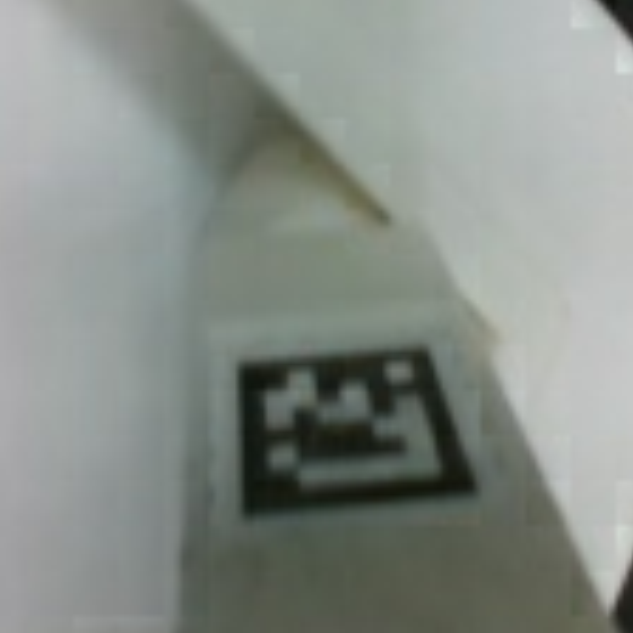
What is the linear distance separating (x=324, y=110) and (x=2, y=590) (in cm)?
7.8

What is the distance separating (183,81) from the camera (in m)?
0.139

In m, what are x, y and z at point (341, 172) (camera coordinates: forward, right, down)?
(0.115, 0.003, -0.010)

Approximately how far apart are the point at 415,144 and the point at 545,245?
0.065ft

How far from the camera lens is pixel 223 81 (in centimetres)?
14.0

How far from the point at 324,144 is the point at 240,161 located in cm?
2.9

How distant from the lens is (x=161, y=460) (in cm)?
15.1

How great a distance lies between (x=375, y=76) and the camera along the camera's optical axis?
11.4 cm

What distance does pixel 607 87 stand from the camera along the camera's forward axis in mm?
117

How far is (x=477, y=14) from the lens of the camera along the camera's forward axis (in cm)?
11.3

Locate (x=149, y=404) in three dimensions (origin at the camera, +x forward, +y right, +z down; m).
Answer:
(0.149, -0.028, 0.008)

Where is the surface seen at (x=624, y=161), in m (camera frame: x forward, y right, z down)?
(0.119, 0.041, -0.012)

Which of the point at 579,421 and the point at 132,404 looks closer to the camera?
the point at 579,421

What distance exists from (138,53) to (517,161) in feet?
0.193

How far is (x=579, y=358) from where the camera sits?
4.87 inches

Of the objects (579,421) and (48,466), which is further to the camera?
(48,466)

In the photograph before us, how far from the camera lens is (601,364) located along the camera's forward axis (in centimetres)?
12.4

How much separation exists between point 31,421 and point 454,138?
7.5cm

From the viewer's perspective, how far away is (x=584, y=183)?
11.9 cm
